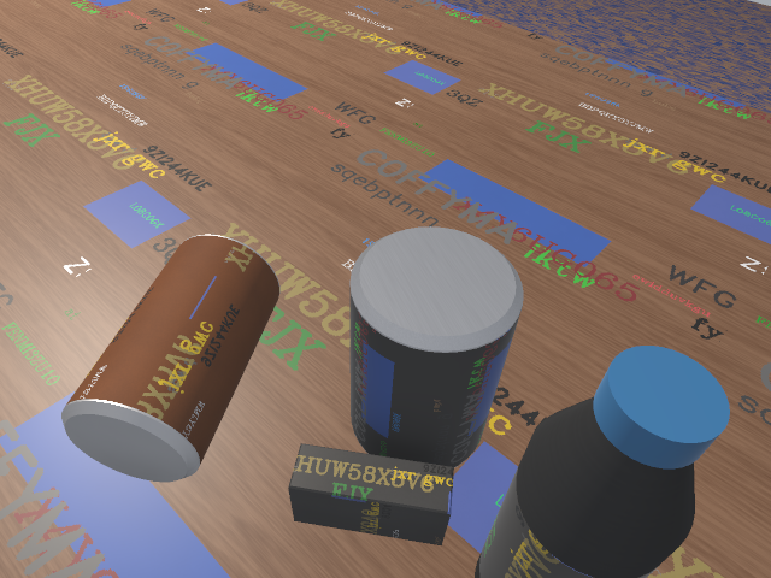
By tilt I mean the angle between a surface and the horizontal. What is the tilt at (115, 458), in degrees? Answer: 90
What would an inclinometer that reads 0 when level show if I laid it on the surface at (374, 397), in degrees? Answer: 90
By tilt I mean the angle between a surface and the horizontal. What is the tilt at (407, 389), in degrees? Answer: 90
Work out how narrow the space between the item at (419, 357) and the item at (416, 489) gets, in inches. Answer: 0.4
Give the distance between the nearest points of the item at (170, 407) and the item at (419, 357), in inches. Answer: 2.2
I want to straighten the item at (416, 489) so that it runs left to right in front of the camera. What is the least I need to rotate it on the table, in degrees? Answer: 8
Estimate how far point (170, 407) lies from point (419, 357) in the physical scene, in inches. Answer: 4.5
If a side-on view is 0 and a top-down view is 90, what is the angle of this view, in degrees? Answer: 45
